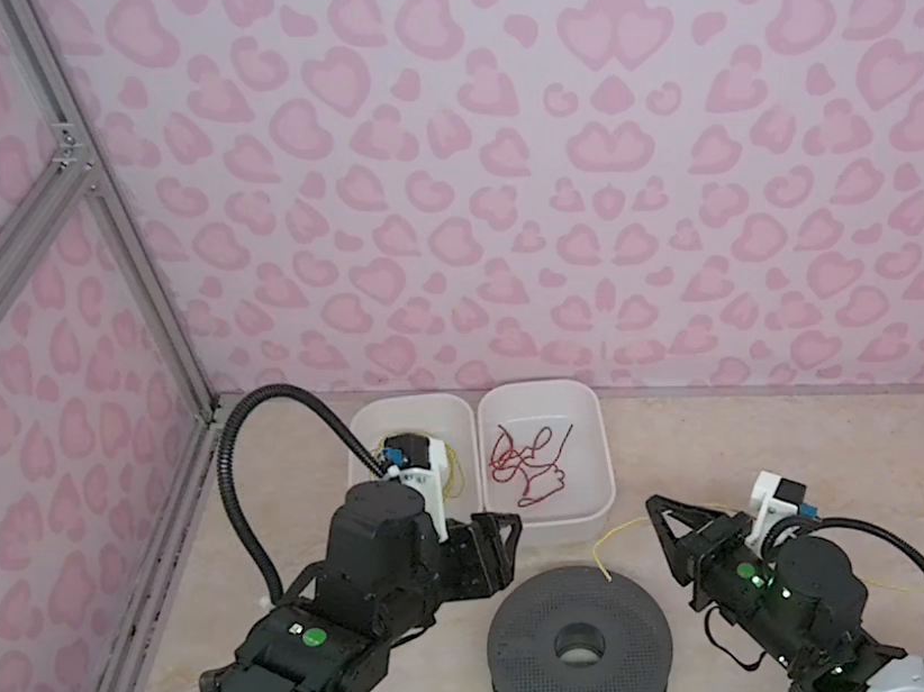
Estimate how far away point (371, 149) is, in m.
0.98
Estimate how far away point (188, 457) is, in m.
1.23
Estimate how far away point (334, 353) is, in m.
1.21
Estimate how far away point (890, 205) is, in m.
1.04
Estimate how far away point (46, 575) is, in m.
0.92
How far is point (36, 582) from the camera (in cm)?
90.3
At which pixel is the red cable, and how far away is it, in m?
(507, 458), 1.144 m
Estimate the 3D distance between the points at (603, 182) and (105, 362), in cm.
65.0
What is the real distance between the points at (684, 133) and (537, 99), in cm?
17.2
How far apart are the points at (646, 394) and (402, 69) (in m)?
0.55
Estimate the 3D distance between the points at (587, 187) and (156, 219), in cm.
53.2
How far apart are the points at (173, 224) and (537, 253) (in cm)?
45.5
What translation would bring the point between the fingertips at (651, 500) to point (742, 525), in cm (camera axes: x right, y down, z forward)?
7.0, 1.8, -8.6
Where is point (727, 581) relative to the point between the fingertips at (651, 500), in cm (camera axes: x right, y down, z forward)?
5.7, 6.7, -8.6
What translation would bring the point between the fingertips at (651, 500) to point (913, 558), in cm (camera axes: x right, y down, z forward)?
24.6, 5.4, -2.2
